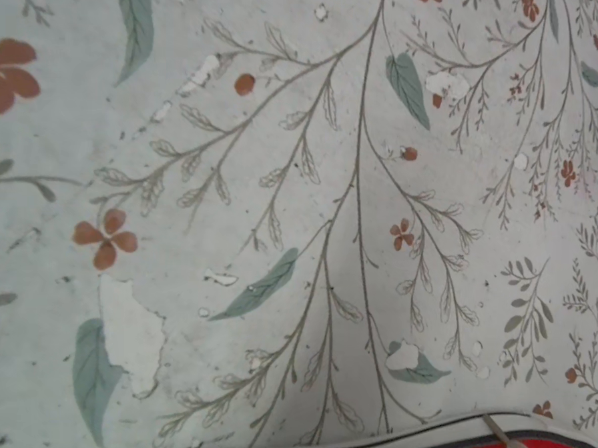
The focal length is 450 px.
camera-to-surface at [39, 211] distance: 0.134 m
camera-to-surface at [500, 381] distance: 0.197 m
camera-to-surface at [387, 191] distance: 0.179 m
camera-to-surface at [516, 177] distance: 0.214 m
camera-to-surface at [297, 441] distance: 0.154 m
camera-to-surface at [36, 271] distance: 0.132 m
